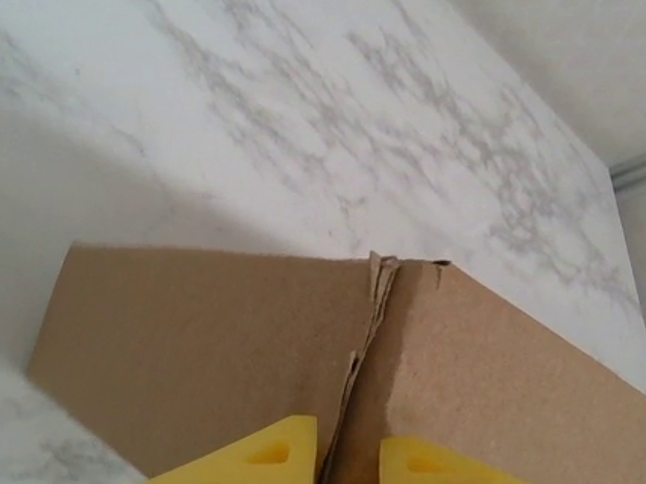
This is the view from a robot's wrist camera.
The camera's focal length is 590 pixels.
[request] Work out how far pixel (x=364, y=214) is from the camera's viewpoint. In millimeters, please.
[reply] Looks like 385 millimeters.
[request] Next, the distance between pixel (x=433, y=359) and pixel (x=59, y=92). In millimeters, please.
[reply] Straight line: 224 millimeters.
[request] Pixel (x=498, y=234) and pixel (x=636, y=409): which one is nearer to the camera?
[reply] Should be pixel (x=636, y=409).
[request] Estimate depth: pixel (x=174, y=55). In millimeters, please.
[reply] 314 millimeters or so.
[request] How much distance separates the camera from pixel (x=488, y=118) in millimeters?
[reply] I'd say 589 millimeters.
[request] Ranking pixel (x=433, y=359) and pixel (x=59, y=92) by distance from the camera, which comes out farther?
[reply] My answer is pixel (x=59, y=92).
